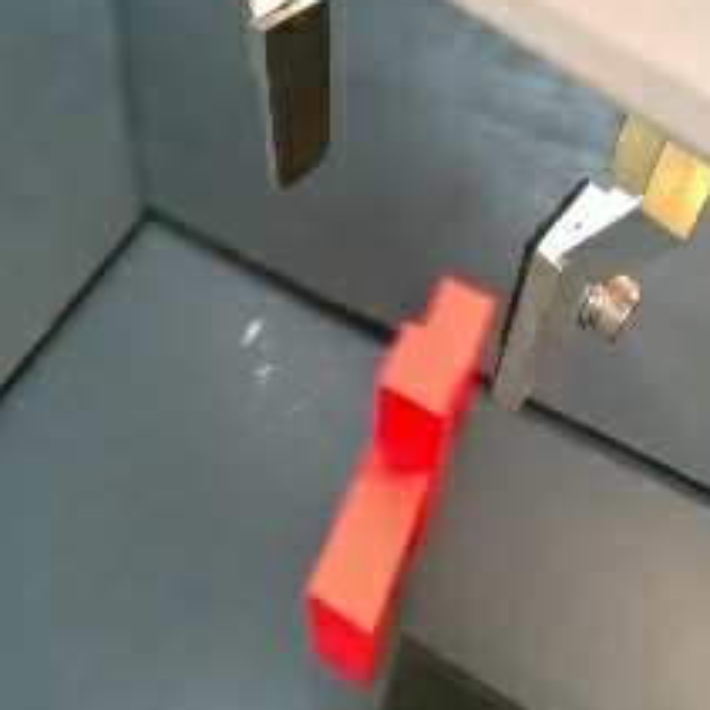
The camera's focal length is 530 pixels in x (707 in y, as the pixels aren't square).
Work out how far the spot at (429, 21) is from the spot at (72, 513).
A) 20 cm
B) 8 cm
C) 32 cm
D) 12 cm
Answer: C
The spot at (344, 667) — depth?
A) 48 cm
B) 26 cm
Answer: B
When you look at this picture and think about how far things are from the camera, which would you say is nearer, the spot at (163, 206) or the spot at (429, 21)?
A) the spot at (163, 206)
B) the spot at (429, 21)
Answer: B
How far away from the viewer does the spot at (577, 156) sit?
A) 32 cm
B) 52 cm
C) 83 cm
Answer: A
Report the point-to-point distance between the spot at (260, 358) and the spot at (577, 156).
A) 13 cm
B) 22 cm
Answer: B
